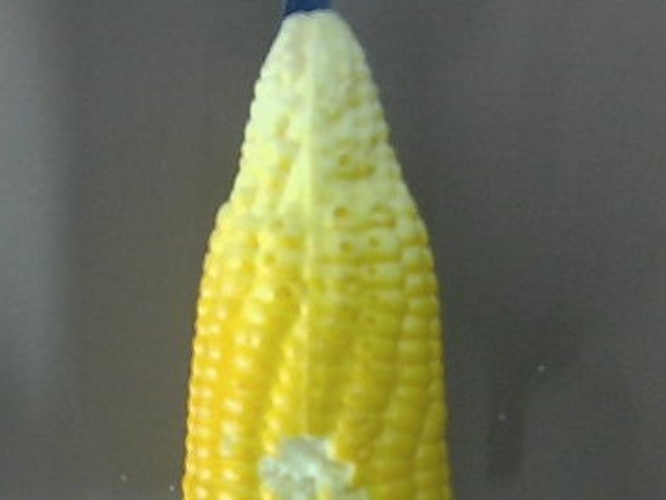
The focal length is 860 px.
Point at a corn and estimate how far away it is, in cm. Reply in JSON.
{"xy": [316, 497], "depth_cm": 13.8}
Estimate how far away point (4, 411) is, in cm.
17.9
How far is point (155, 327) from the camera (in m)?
0.178
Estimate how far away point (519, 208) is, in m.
0.179
